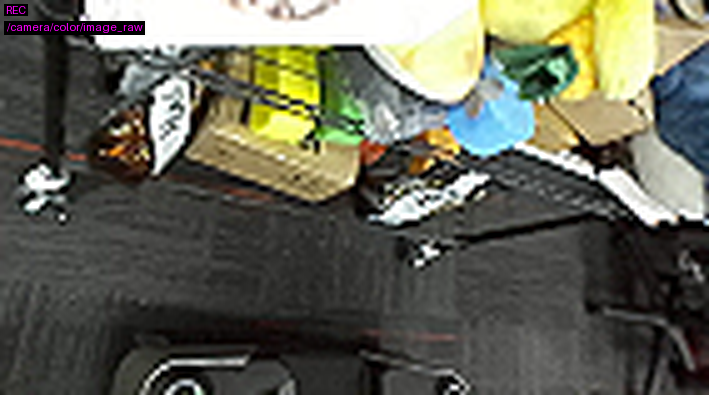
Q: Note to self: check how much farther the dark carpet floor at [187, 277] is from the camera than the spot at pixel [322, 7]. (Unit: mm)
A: Approximately 529 millimetres
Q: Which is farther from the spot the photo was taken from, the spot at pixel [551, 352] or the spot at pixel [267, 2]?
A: The spot at pixel [551, 352]
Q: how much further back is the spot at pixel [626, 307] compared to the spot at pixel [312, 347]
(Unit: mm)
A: Approximately 593 millimetres
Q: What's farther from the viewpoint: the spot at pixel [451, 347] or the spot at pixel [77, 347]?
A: The spot at pixel [451, 347]
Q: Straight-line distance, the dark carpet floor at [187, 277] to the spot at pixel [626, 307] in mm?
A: Approximately 1535 millimetres
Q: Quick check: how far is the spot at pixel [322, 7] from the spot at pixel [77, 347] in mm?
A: Approximately 743 millimetres
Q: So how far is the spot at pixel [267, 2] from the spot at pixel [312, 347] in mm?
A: Approximately 837 millimetres
